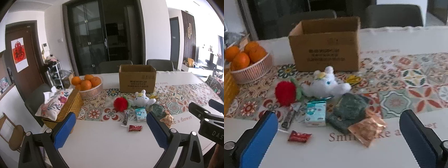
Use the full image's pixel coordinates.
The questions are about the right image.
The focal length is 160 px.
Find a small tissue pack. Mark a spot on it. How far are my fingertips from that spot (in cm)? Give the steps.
Where the fingertips would meet: at (339, 110), depth ≈ 12.9 cm
Small tissue pack: at (315, 113), depth ≈ 39.4 cm
Forward = object depth - fingertip depth = 39.4 - 12.9 = 26.5 cm
Right of the fingertips ≈ -5.8 cm
Down from the fingertips ≈ 8.3 cm
Distance = √(forward² + right² + down²) = √(26.5² + (-5.8)² + 8.3²) = 28.4 cm
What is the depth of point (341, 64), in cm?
54.8
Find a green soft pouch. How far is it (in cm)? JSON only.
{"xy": [349, 112], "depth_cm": 38.4}
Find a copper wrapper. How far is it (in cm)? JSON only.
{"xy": [368, 128], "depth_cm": 34.0}
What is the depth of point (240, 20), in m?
1.659
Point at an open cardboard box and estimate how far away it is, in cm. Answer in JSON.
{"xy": [327, 47], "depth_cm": 51.2}
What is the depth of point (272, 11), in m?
1.729
